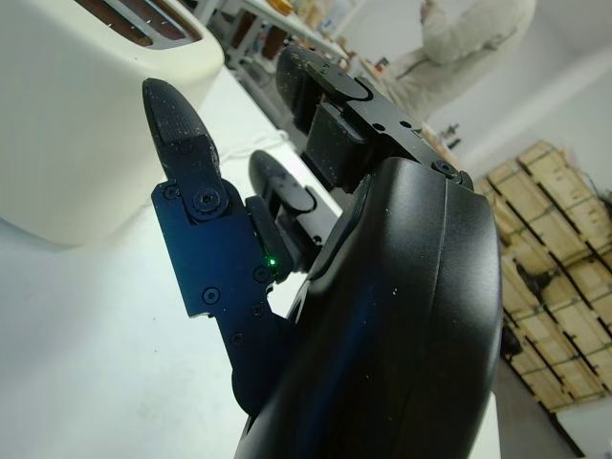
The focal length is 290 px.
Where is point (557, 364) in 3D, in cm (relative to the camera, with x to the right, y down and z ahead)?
(237.1, 126.8, 256.3)

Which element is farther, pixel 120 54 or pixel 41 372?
pixel 41 372

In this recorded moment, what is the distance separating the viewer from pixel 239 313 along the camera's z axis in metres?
0.07

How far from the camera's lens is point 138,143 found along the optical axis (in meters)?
0.16

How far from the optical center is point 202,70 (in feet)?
0.56

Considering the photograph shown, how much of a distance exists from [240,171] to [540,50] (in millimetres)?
3626

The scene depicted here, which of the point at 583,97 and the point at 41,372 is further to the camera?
the point at 583,97

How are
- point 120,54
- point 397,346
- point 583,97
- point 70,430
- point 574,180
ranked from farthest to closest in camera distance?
point 583,97, point 574,180, point 70,430, point 120,54, point 397,346

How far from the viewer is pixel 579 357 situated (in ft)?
8.01

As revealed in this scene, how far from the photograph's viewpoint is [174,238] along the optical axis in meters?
0.07

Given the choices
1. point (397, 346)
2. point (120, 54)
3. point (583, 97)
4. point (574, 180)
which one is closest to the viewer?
point (397, 346)

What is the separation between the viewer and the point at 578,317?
7.787 feet

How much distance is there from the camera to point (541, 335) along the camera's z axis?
8.469 feet

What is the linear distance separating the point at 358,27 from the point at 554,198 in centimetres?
248.7

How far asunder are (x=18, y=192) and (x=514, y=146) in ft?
11.75

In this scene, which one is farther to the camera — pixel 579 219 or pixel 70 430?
pixel 579 219

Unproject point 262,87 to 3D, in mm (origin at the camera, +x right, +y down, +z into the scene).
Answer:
(-325, -1273, 2652)

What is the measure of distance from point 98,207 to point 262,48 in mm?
3102

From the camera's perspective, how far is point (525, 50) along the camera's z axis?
270.5 cm

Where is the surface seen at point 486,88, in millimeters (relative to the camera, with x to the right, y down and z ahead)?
(1901, -1385, 2886)

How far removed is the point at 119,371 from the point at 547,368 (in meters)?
3.67

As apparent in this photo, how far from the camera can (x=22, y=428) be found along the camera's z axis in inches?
5.75

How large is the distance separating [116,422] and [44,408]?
0.04m
